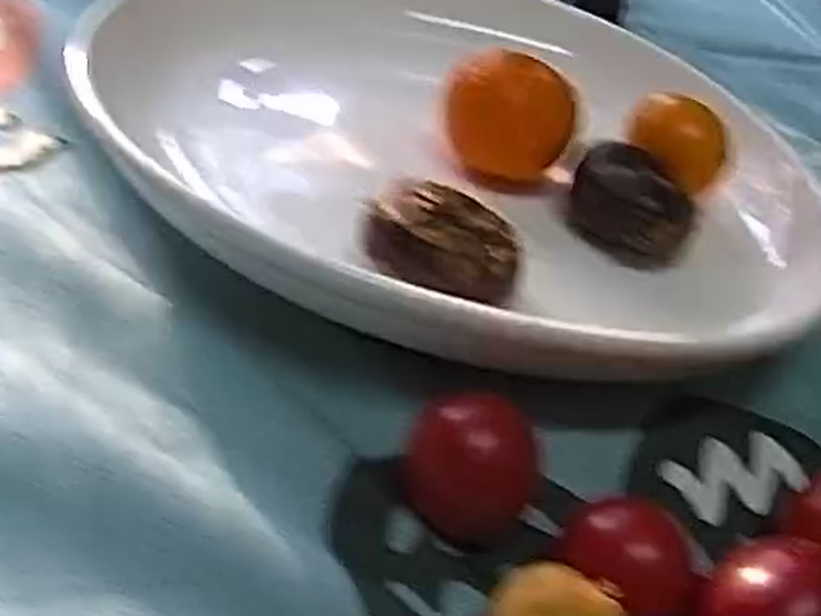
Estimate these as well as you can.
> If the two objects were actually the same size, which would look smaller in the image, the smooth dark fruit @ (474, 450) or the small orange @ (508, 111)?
the small orange
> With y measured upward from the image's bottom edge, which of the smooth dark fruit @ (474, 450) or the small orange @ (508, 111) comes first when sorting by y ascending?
the smooth dark fruit
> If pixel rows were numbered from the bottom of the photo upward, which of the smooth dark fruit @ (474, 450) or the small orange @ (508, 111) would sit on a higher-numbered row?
the small orange
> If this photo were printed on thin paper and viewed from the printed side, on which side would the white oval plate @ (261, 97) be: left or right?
left
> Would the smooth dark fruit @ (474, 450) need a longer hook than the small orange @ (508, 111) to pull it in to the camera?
no
